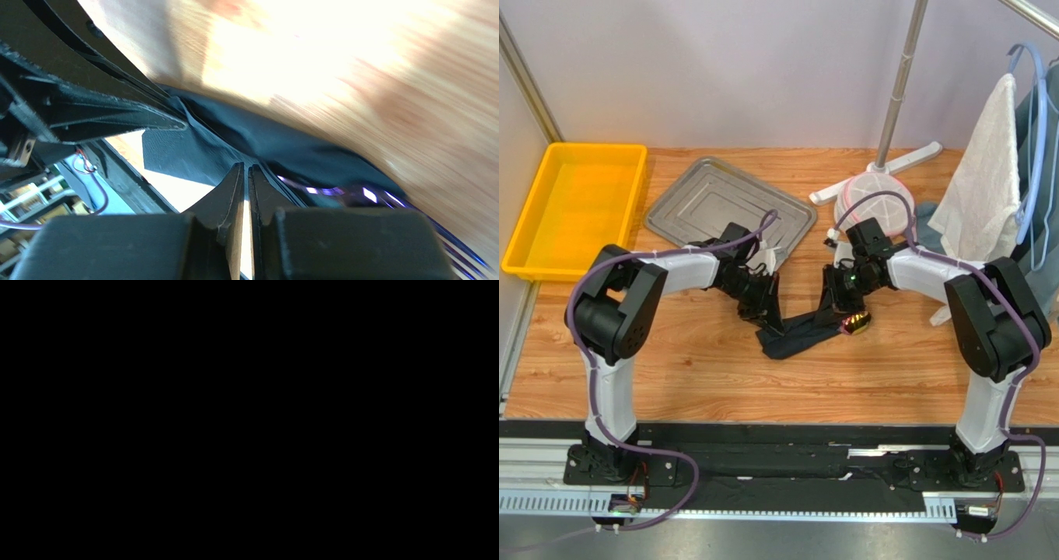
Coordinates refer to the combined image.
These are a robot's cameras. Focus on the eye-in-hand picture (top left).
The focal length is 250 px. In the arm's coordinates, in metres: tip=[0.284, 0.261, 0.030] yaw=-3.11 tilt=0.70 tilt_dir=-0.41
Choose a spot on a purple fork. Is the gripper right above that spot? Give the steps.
Purple fork: pixel (351, 192)
Where the gripper would land: (261, 154)
Gap right in the image ≈ 0.057 m
Gap up in the image ≈ 0.006 m, after correcting for the viewing angle (in raw pixels, the point is below the landing spot)
Image right, in the arm's axes = (cos(yaw), sin(yaw)) = (cos(-3.11), sin(-3.11)) = (-1.000, -0.032)
Image up, in the arm's axes = (-sin(yaw), cos(yaw)) = (0.032, -1.000)
Move = gap right × image right + gap up × image up = 0.057 × (-1.000, -0.032) + 0.006 × (0.032, -1.000) = (-0.057, -0.008) m
Target = tip + move = (0.284, 0.261) + (-0.057, -0.008) = (0.227, 0.253) m
Distance to move = √((-0.057)² + (-0.008)²) = 0.058 m
Lined up (within 0.02 m)? 0.058 ≥ 0.02, so no
